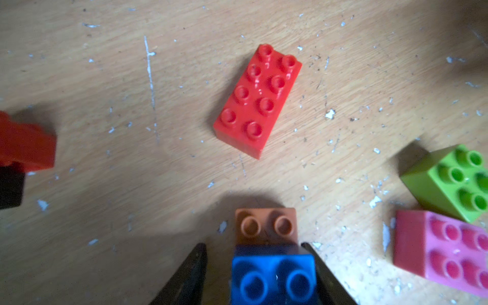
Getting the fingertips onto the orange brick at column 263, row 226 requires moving 7 mm right, 20 mm up and 1 mm back.
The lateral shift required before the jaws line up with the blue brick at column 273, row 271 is 9 mm right.
